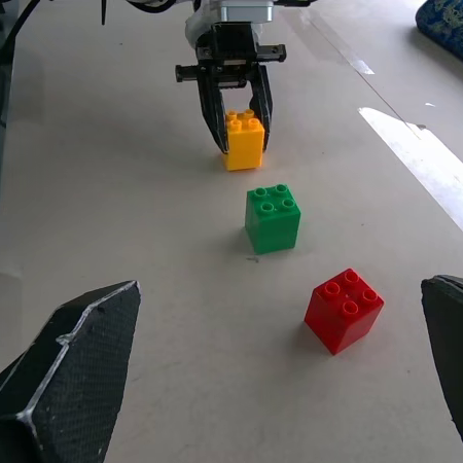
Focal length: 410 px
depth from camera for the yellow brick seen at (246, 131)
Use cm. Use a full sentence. The distance between the lens and the yellow brick seen at (246, 131) is 32.8 cm.
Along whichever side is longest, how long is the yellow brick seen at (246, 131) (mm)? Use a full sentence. In the real world, the longest dimension of the yellow brick seen at (246, 131) is about 48 mm.
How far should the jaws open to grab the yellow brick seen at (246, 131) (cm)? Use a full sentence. From the image, the width of the yellow brick seen at (246, 131) is estimated at 2.8 cm.
